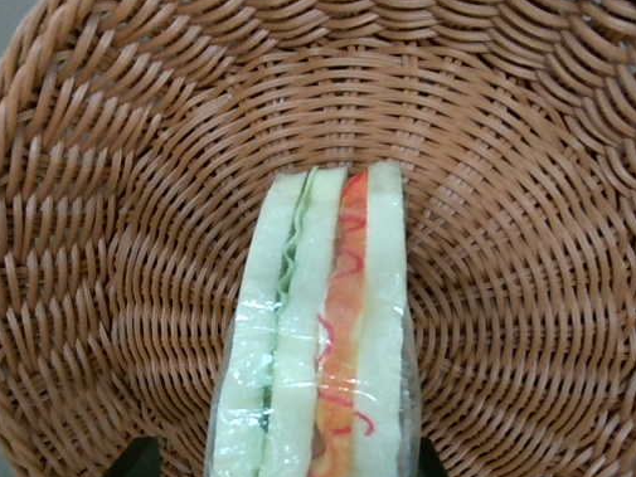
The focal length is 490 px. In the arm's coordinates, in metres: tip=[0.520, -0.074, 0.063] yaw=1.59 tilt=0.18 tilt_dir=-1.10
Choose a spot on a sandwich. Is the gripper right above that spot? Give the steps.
Sandwich: at (319, 364)
Where the gripper would land: (285, 451)
Offset right in the image: about 0.015 m
Offset up in the image: about 0.040 m
Image right, in the arm's axes = (cos(yaw), sin(yaw)) = (cos(1.59), sin(1.59)) = (-0.019, 1.000)
Image up, in the arm's axes = (-sin(yaw), cos(yaw)) = (-1.000, -0.019)
Move = offset right * image right + offset up * image up = 0.015 * (-0.019, 1.000) + 0.040 * (-1.000, -0.019) = (-0.040, 0.014) m
Goal = tip + move = (0.520, -0.074) + (-0.040, 0.014) = (0.480, -0.060) m
Length of the move = sqrt((-0.040)^2 + 0.014^2) = 0.042 m
Lined up (within 0.02 m)? 0.042 >= 0.02, so no
